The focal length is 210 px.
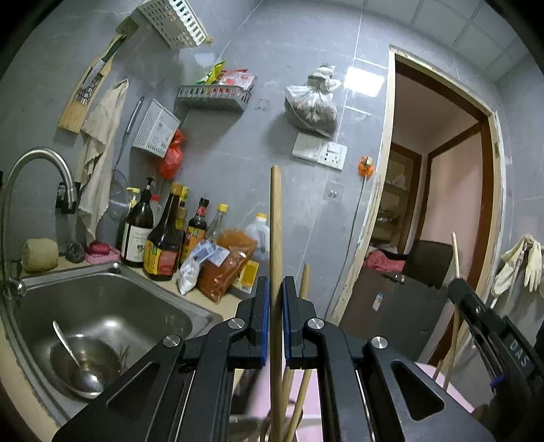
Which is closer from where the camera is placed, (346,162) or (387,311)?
(346,162)

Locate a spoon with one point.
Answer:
(70, 354)

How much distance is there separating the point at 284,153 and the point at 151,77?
1.716ft

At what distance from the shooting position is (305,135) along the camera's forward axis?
2.101 ft

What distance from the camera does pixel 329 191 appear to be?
64.3cm

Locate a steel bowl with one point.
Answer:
(85, 366)

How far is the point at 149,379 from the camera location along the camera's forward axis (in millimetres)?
49

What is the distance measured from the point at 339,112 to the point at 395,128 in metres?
1.64

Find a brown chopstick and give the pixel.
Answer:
[275,238]

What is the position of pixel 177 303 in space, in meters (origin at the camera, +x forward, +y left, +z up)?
(0.433, 0.225, -0.172)

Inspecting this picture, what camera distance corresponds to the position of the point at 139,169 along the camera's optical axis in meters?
0.57

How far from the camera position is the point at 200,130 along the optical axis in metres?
0.70

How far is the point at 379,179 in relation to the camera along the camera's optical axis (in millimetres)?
638

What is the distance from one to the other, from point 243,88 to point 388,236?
1.84 meters

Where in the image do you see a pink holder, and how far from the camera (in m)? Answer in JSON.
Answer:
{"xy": [258, 391], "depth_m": 0.251}

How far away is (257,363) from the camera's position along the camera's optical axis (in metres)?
0.07

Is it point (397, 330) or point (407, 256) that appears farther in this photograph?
point (407, 256)

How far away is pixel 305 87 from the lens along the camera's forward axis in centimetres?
56.7

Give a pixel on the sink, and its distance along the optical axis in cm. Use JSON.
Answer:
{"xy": [102, 306], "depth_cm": 38.4}

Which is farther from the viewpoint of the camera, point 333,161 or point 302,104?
point 333,161

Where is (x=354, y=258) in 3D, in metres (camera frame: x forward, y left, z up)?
(0.644, -0.265, -0.093)
